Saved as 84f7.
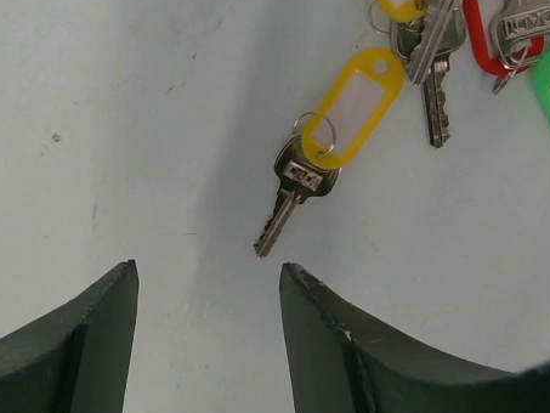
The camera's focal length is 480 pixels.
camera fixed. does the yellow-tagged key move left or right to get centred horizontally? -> left
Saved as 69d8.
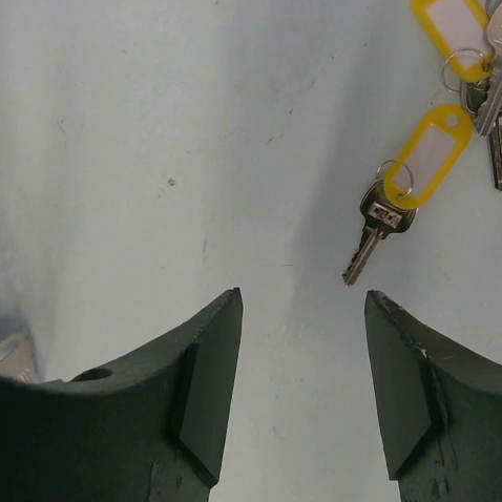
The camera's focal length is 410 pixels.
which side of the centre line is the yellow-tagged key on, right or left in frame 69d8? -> right
